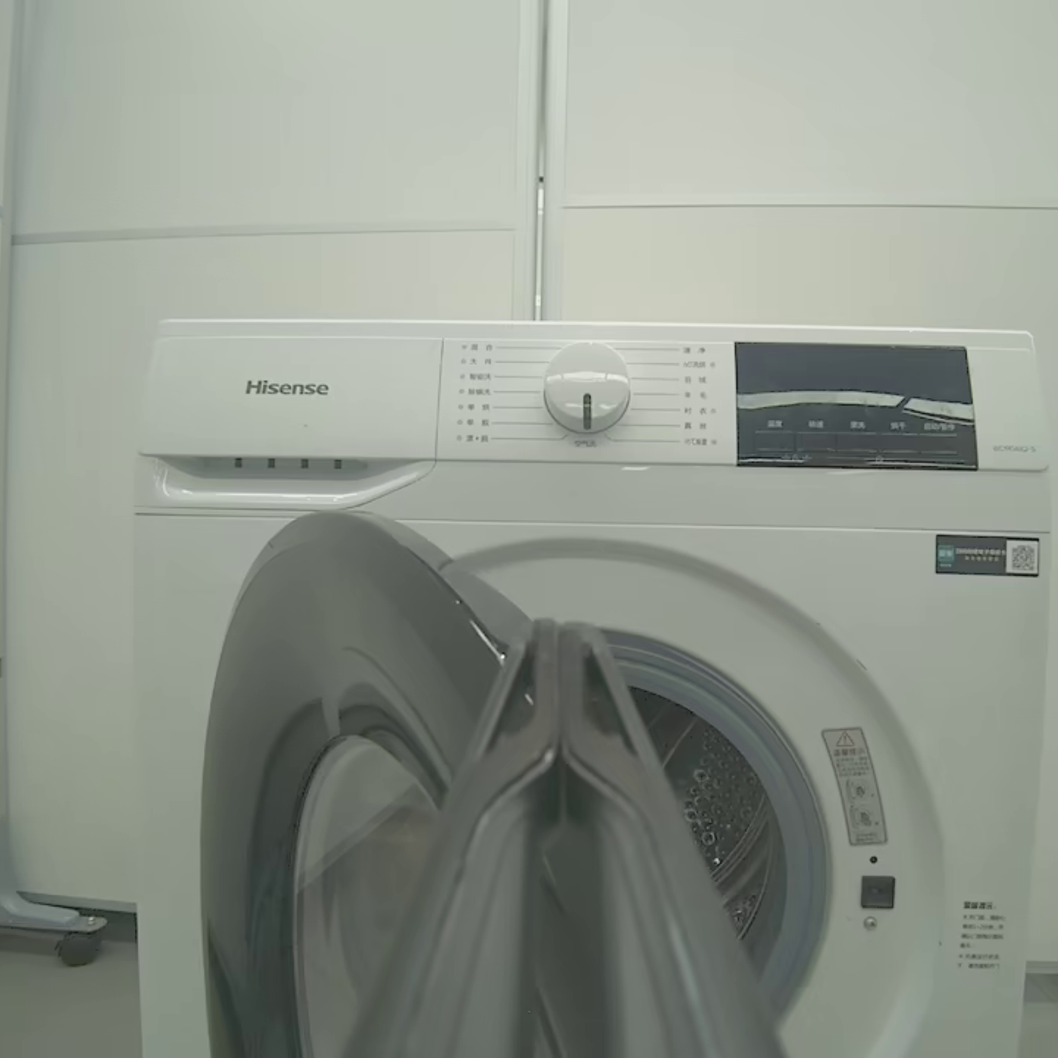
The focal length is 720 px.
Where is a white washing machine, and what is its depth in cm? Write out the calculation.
Position in the image: (751, 494)
Edge pixels: (138, 689), (1042, 689)
Size in pixels = 1042 - 138 = 904 px
Actual size ~ 56.3 cm
Depth = focal length * actual size / size in pixels = 720 * 56.3 / 904 = 44.8 cm
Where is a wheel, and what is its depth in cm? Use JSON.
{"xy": [78, 945], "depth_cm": 107.3}
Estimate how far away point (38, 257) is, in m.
0.984
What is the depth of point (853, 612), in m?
0.436
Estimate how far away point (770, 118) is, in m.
0.918
